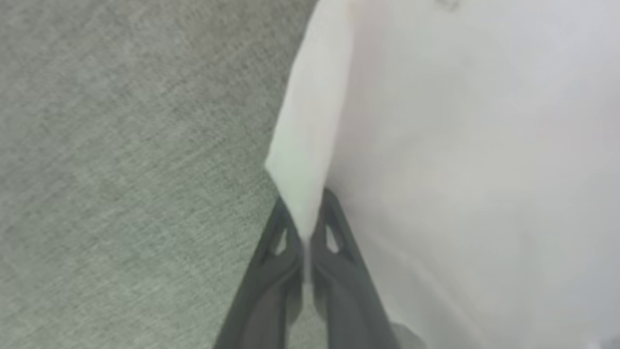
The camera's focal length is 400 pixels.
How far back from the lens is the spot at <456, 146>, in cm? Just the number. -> 9.6
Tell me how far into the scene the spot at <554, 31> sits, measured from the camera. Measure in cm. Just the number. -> 8.5
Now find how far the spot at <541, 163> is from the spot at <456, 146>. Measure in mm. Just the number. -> 22
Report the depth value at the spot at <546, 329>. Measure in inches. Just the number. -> 4.3
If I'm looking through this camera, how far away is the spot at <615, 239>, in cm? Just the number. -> 10.0
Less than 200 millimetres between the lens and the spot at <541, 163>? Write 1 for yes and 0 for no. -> 1
